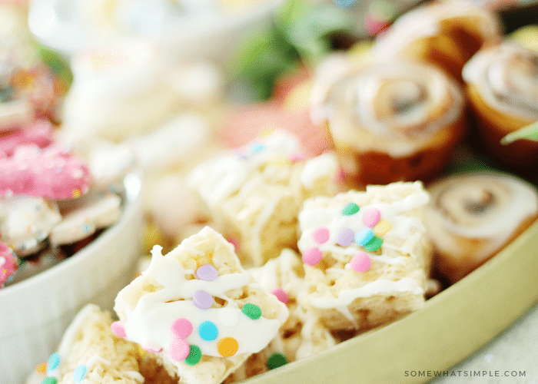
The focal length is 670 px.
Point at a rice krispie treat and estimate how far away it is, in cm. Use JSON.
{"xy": [364, 255], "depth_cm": 17.3}
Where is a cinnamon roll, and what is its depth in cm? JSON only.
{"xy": [393, 121], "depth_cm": 21.2}
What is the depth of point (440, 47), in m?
0.241
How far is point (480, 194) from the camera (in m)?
0.207
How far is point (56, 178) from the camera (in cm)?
18.6
